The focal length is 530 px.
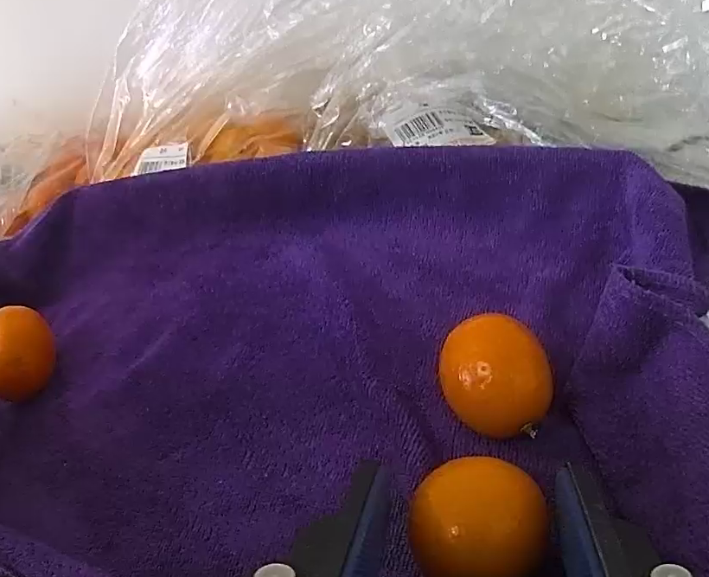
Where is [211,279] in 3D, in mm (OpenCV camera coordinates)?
(-67, -5, 244)

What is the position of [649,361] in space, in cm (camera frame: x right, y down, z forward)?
(7.9, 1.9, 12.8)

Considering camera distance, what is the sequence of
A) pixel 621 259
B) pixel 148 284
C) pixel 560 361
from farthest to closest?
1. pixel 148 284
2. pixel 621 259
3. pixel 560 361

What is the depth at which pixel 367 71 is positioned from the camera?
0.30 meters

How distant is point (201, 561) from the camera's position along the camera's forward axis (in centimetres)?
13.5

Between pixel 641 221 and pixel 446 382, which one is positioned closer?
pixel 446 382

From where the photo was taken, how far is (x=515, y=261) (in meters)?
0.21

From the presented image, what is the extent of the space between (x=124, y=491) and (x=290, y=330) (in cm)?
8.6

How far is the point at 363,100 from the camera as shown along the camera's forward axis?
281mm

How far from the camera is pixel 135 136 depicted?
1.144ft

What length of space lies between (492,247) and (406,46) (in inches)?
5.97

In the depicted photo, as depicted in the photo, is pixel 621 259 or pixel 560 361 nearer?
pixel 560 361

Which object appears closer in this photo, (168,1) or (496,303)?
(496,303)

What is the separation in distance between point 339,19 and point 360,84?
0.188 feet

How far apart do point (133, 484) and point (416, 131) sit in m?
0.20

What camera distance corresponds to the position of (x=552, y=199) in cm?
21.1

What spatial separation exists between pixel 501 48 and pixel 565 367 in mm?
201

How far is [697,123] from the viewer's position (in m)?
0.25

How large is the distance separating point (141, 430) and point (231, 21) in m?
0.27

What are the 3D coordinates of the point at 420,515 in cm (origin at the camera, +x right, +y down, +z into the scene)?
(1.3, 4.9, 10.7)

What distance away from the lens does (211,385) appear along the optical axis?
19.0 cm

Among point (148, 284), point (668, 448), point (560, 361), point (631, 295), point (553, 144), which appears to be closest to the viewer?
point (668, 448)

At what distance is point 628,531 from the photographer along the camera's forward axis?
78mm
